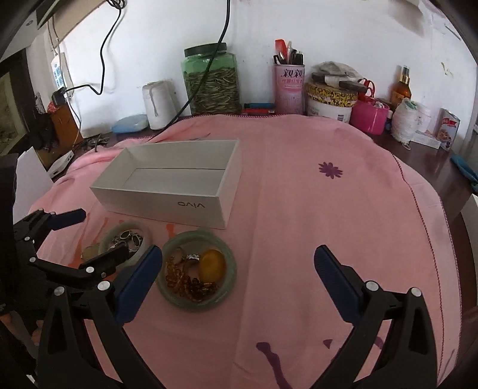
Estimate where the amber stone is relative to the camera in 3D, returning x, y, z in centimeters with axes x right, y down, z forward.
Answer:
(-2.0, 5.5, 13.8)
